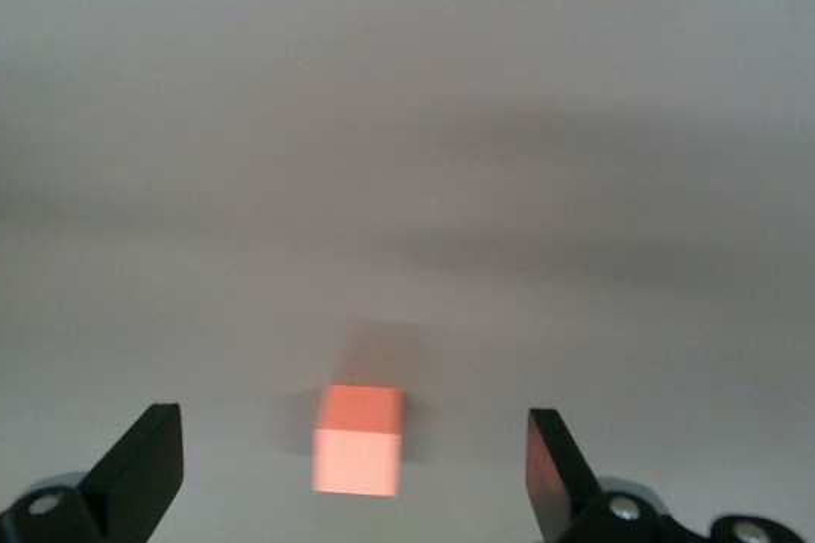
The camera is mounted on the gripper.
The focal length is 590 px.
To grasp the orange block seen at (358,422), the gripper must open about 67 mm.
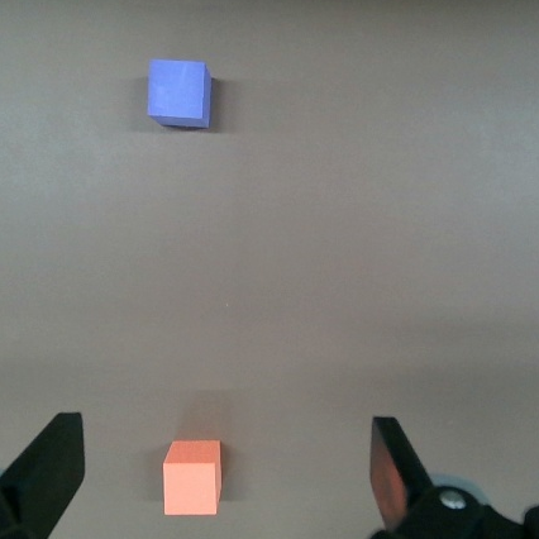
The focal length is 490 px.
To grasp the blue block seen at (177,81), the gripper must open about 68 mm.
